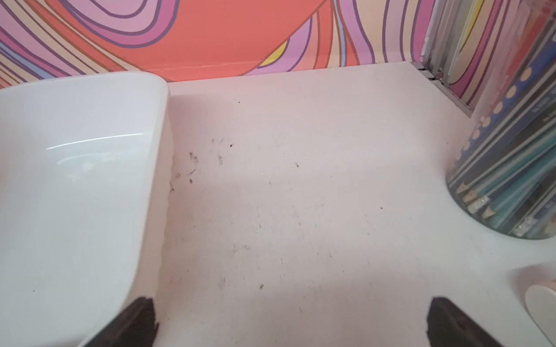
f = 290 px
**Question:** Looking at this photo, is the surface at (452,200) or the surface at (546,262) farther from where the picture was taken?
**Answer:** the surface at (452,200)

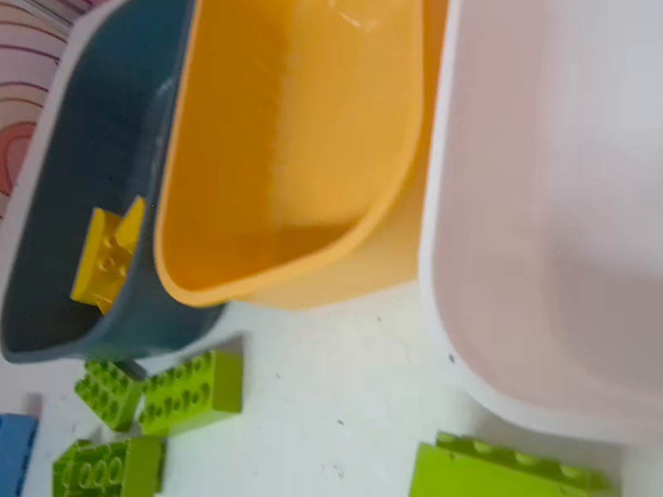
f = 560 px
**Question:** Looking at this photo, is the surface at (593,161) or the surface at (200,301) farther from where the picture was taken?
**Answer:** the surface at (200,301)

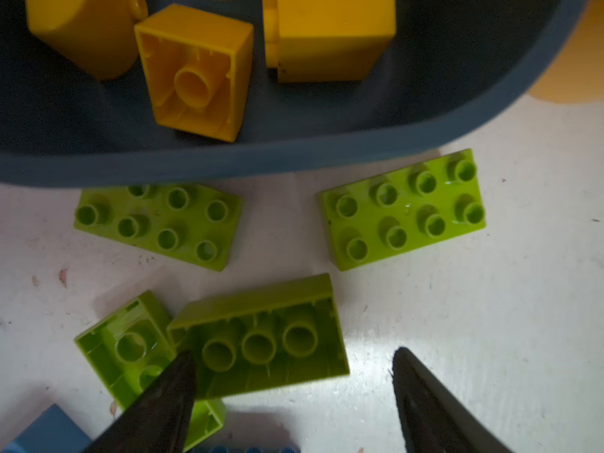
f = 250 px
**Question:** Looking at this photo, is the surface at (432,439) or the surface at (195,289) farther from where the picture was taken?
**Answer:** the surface at (195,289)

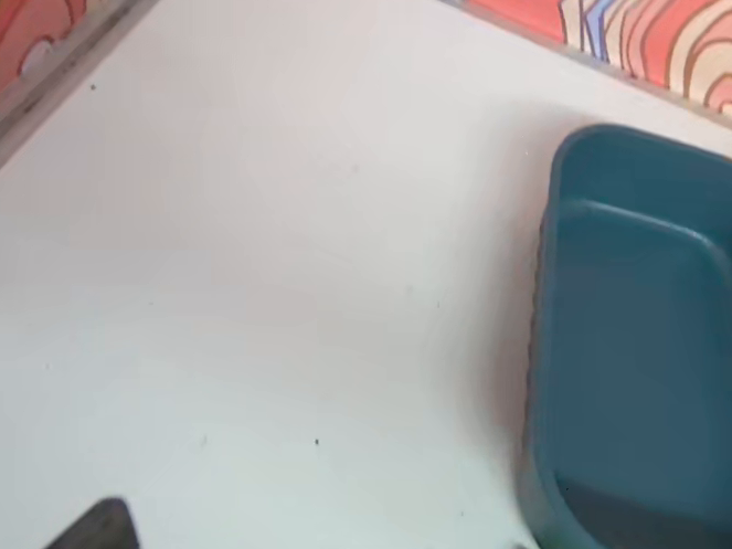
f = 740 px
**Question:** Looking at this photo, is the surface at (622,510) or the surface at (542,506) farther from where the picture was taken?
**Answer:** the surface at (622,510)

